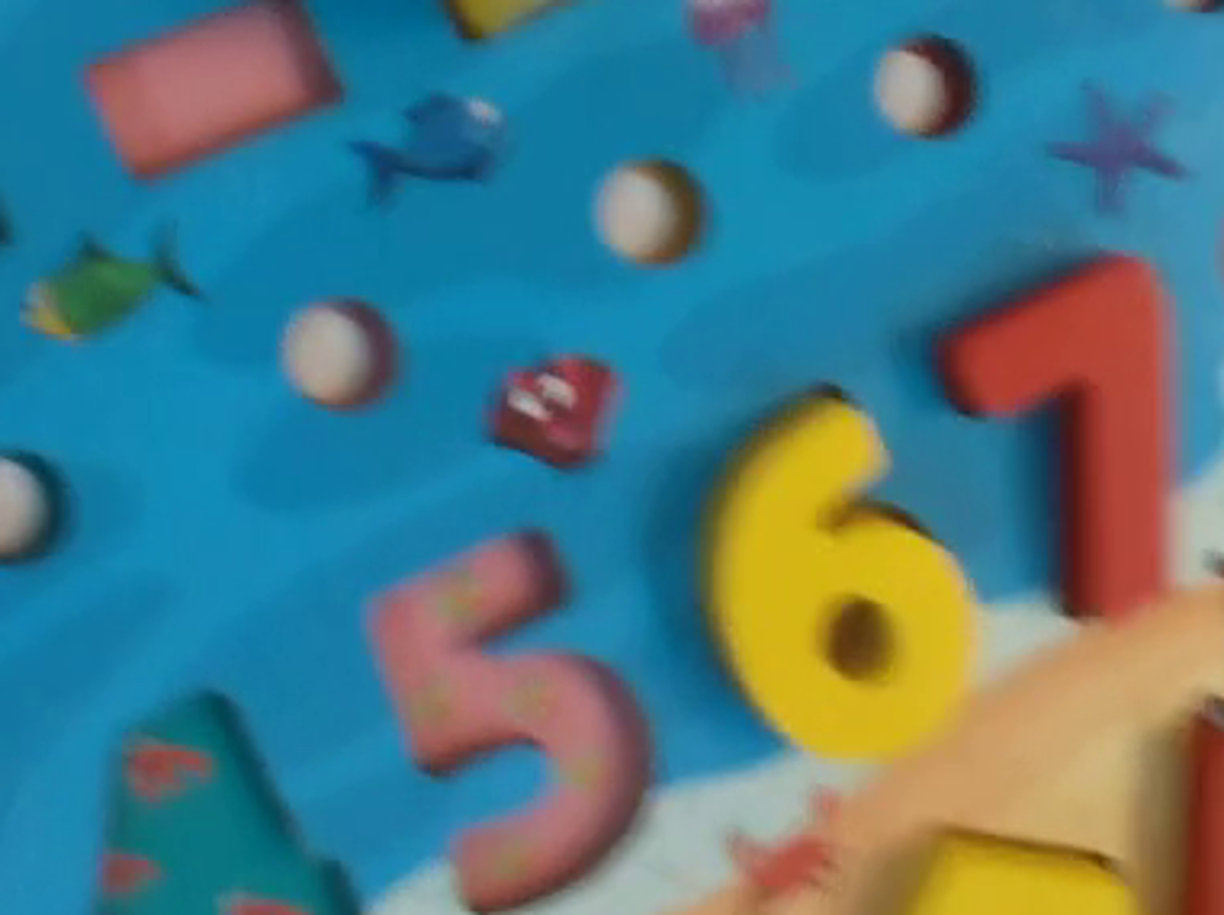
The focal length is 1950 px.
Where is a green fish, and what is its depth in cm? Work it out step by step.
Pixel: (97, 287)
Opposite edges: (24, 311), (175, 256)
Apparent span = sqrt((175 - 24)**2 + (311 - 256)**2) = 161 px
Actual span ~ 1.7 cm
Distance = focal length * actual span / apparent span = 1950 * 1.7 / 161 = 20.6 cm
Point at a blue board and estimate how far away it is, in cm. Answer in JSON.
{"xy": [242, 515], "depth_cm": 21.8}
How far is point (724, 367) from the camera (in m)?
0.228
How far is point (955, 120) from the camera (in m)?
0.235
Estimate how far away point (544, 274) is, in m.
0.224
